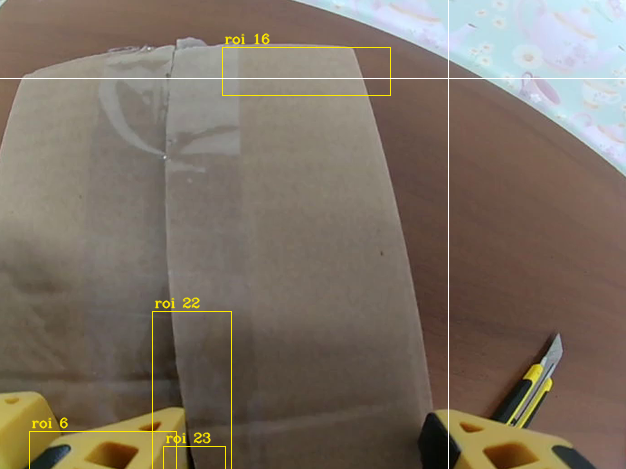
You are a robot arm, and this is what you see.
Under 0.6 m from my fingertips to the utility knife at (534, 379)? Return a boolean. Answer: true
